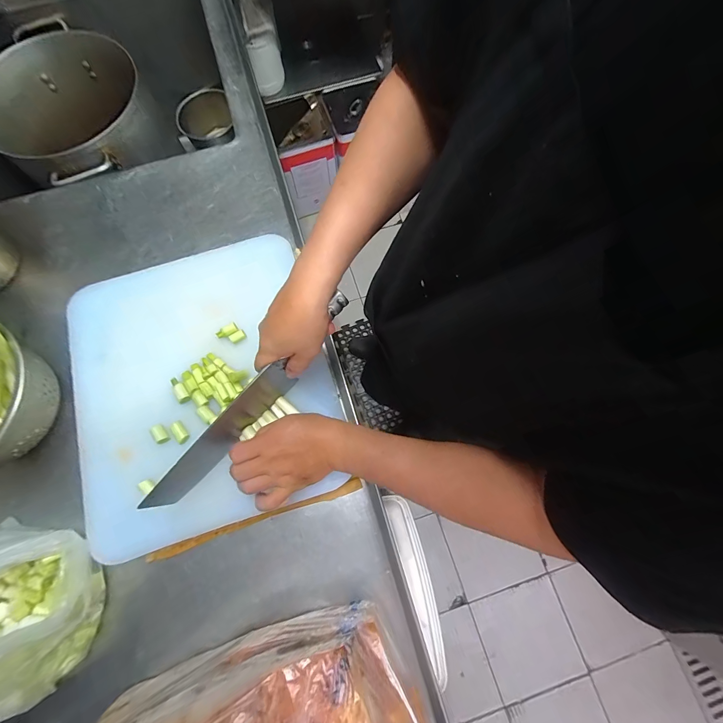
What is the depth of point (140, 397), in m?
0.444
